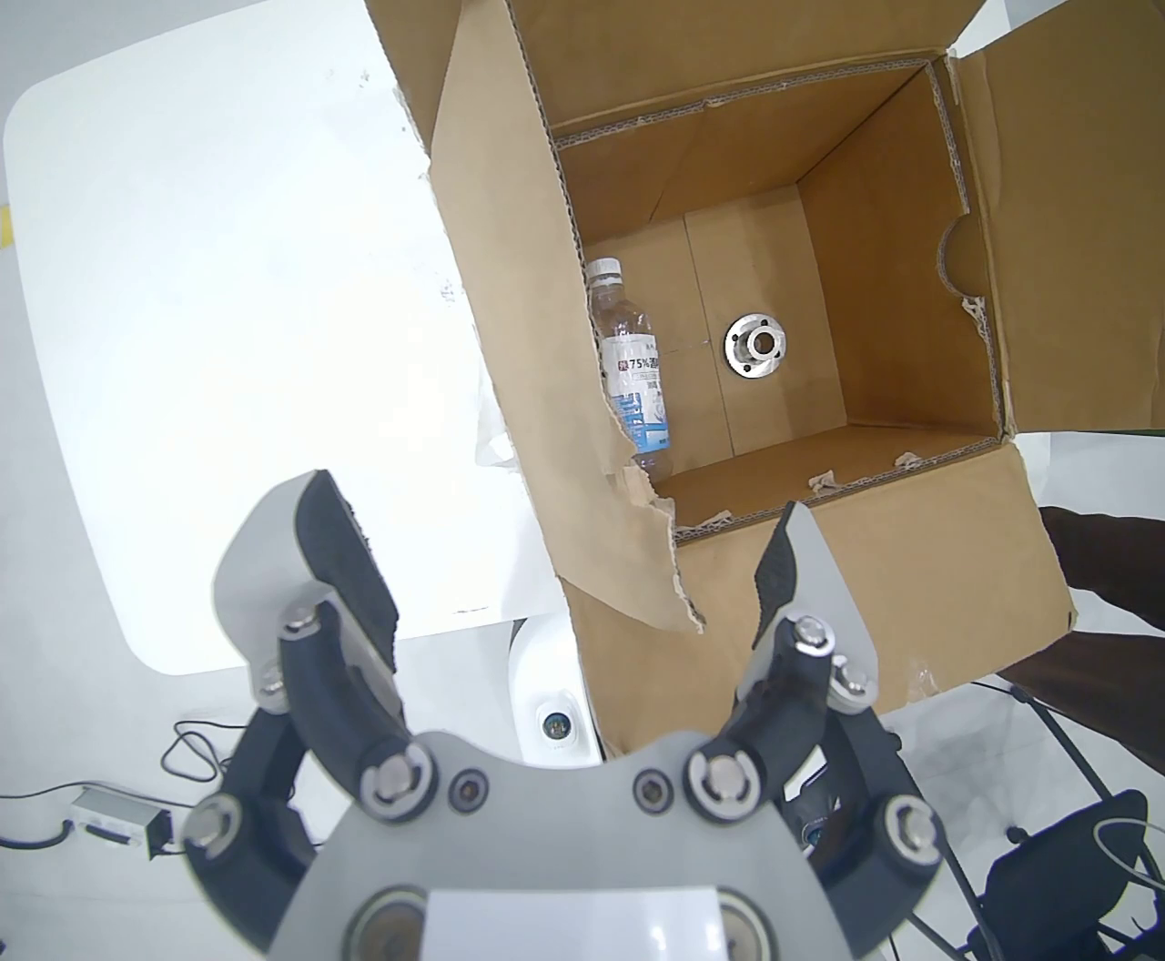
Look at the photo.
Which lies at a shorter distance from the camera: the small metal flange or the blue label?
(a) the blue label (b) the small metal flange
(a) the blue label
How wide does the small metal flange measure?
(a) 0.103m (b) 0.018m (c) 0.032m (d) 0.057m
(d) 0.057m
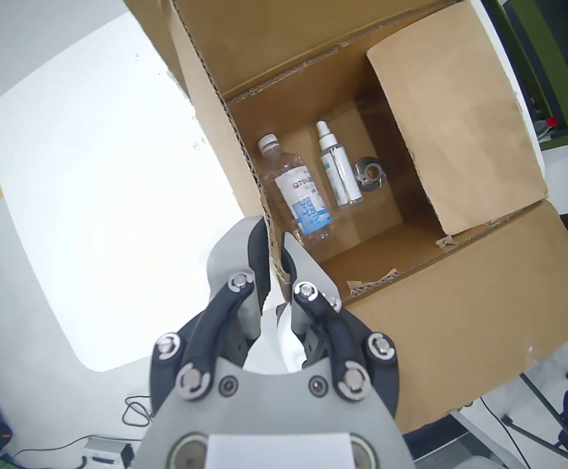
How wide does the slim white spray bottle measure?
(a) 0.032m (b) 0.050m
(a) 0.032m
